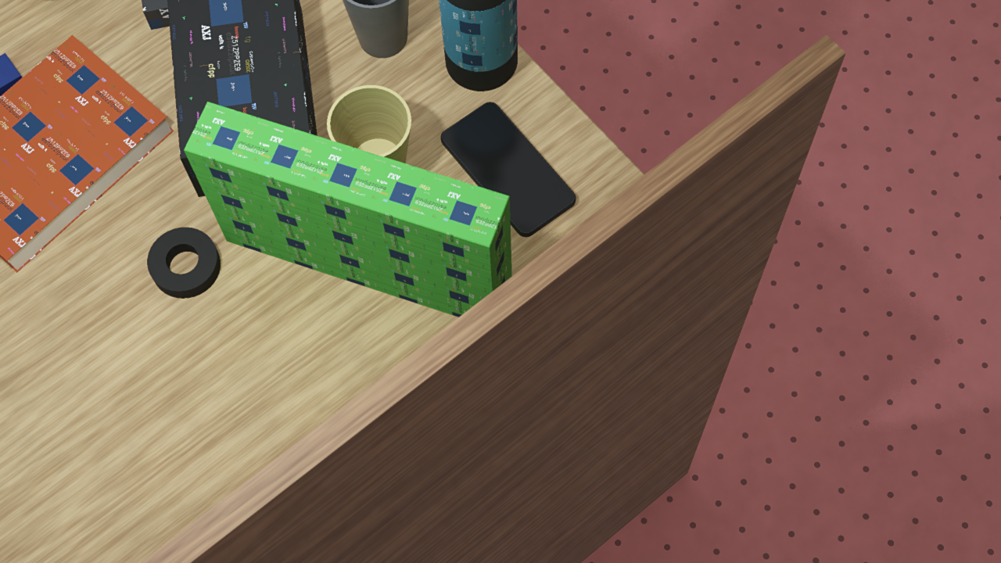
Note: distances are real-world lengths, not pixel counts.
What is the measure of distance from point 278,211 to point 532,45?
3.681 feet

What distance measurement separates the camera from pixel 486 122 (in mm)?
1498

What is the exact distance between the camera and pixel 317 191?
1.262m

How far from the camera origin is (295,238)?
1.385 m

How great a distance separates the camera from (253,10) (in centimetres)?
146.4

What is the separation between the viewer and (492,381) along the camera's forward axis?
3.508 ft

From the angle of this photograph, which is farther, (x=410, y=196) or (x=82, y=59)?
(x=82, y=59)

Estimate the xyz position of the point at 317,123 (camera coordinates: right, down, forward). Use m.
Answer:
(-0.188, -0.162, 1.510)

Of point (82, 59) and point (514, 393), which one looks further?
point (82, 59)

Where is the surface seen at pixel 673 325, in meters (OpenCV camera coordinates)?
(0.157, 0.040, 1.331)

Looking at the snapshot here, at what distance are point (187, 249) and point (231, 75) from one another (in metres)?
0.177

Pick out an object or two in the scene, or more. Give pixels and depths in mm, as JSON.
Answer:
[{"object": "box", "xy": [239, 63], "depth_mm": 1441}, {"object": "cup", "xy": [371, 121], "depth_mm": 1473}]

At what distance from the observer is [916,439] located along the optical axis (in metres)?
2.117

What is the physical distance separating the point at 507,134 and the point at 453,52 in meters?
0.098

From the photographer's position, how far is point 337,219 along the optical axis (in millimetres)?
1302

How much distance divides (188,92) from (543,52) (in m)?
1.034

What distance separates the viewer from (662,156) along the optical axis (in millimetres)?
2299

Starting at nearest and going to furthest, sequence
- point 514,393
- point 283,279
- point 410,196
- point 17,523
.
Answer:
point 514,393
point 410,196
point 17,523
point 283,279
